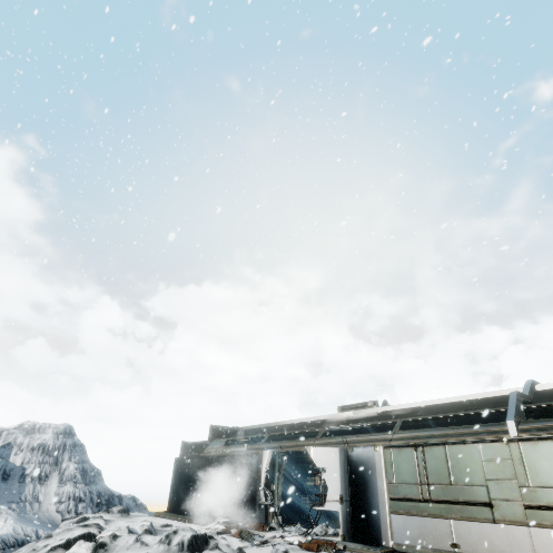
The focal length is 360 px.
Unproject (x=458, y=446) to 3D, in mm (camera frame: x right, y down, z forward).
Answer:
(4947, 4698, 9197)

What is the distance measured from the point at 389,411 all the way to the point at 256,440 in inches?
487

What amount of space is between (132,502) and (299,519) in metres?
11.3

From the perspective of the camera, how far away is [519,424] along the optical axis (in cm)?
886

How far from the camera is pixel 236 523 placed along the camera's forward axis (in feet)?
45.2

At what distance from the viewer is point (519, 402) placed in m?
9.45

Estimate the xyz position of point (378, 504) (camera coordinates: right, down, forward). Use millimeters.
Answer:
(3158, 7105, 10409)

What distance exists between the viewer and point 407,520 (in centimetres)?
948

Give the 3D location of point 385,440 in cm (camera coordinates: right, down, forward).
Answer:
(363, 553, 1134)

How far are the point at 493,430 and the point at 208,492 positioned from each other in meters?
13.5

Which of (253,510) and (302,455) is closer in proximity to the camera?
(253,510)

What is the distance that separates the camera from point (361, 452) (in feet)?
37.8

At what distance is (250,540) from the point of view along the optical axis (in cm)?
1189

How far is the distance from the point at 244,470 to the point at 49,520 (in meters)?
10.1

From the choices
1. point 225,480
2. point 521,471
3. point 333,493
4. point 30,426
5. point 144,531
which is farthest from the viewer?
point 30,426

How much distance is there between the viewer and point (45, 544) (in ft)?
42.1

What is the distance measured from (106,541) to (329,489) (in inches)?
309

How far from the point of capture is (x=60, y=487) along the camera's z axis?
18784 mm

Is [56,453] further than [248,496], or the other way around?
[56,453]

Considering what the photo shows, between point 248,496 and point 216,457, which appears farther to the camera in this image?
point 216,457

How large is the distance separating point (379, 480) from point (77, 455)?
18819 mm

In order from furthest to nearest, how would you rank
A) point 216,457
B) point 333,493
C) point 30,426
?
point 30,426, point 216,457, point 333,493

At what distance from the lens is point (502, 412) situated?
406 inches
